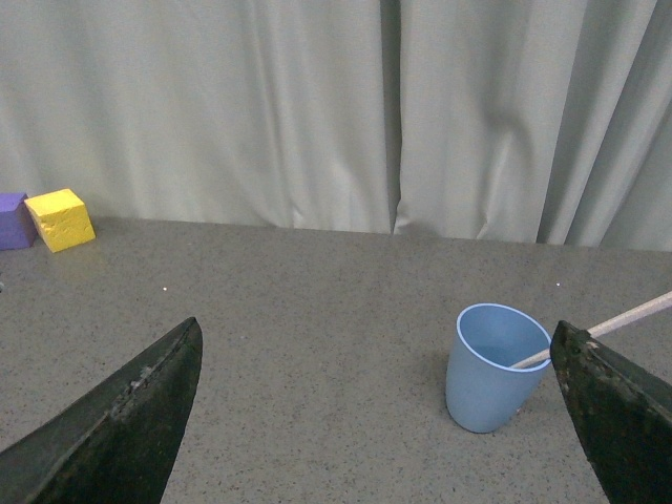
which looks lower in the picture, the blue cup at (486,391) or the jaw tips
the blue cup at (486,391)
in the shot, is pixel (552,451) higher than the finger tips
no
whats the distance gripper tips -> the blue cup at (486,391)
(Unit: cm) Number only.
27.7
